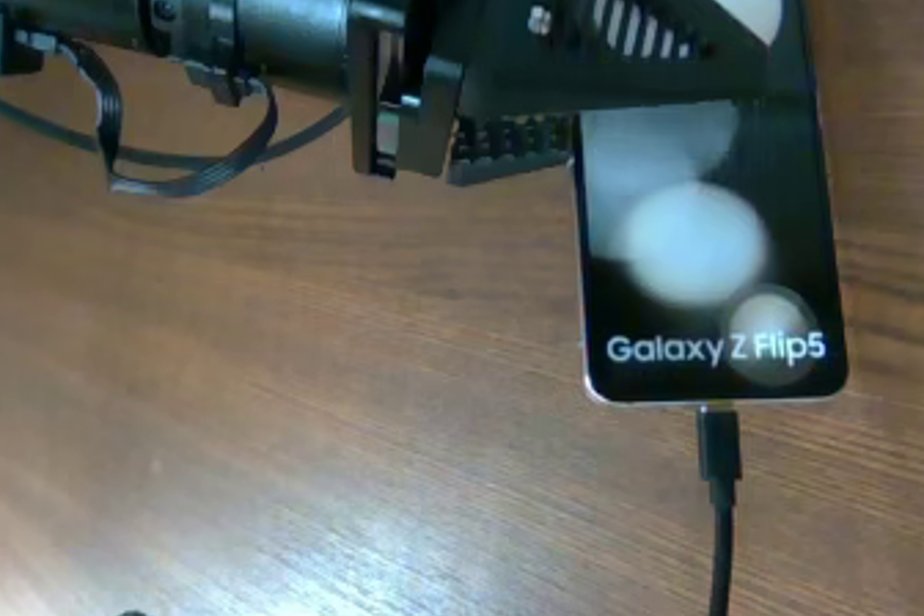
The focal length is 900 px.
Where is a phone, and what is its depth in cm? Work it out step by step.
Location: (710, 292)
Edges: (578, 134), (817, 120)
Size in pixels = √((817 − 578)² + (134 − 120)²) = 239 px
Actual size ≈ 6.2 cm
Depth = focal length × actual size ÷ size in pixels = 900 × 6.2 ÷ 239 = 23.3 cm
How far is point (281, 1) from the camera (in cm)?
20.4
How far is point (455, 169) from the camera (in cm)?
25.7
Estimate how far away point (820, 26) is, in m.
0.262
